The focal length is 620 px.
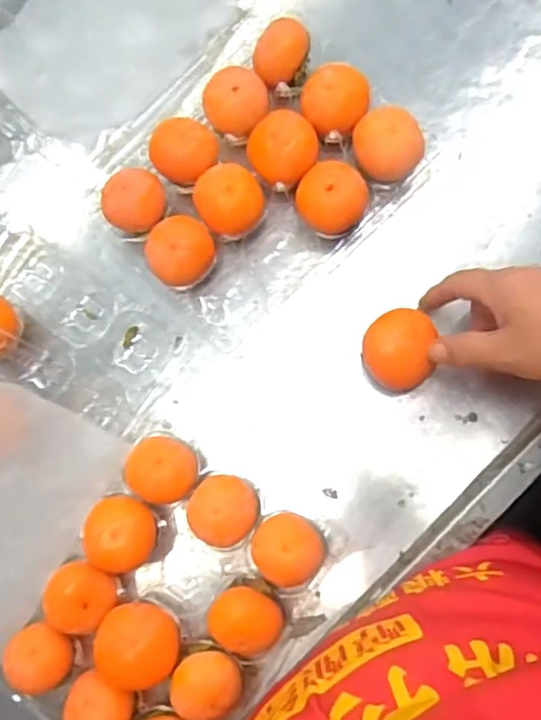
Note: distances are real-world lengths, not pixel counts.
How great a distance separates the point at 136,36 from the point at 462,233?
0.305 meters

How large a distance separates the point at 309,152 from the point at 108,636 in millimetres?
369

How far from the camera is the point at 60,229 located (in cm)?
50.4

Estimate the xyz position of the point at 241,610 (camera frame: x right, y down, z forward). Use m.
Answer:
(-0.020, 0.173, 0.414)

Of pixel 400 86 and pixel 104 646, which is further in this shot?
pixel 400 86

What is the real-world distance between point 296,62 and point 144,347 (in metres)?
0.241

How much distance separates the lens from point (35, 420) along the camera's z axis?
0.423 metres

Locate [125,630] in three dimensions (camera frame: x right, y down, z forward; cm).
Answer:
(-9.9, 18.4, 40.9)

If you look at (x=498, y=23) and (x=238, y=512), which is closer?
(x=238, y=512)

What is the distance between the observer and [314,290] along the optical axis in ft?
1.564

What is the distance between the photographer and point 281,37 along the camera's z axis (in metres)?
0.469

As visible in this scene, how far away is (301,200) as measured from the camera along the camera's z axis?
0.459 meters

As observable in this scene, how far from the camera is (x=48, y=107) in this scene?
20.13 inches

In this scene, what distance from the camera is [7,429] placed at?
41.7 cm

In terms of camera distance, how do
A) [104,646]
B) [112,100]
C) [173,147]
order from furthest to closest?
1. [112,100]
2. [173,147]
3. [104,646]

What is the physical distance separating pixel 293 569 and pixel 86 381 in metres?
0.211

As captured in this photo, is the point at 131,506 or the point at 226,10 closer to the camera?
the point at 131,506

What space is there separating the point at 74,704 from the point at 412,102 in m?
0.508

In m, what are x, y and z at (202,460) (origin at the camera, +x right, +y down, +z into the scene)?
(-0.053, 0.077, 0.470)

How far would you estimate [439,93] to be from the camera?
0.497 m

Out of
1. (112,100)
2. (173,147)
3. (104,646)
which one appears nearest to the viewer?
(104,646)

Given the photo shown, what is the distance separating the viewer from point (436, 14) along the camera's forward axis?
1.657 feet

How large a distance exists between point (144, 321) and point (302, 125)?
187mm
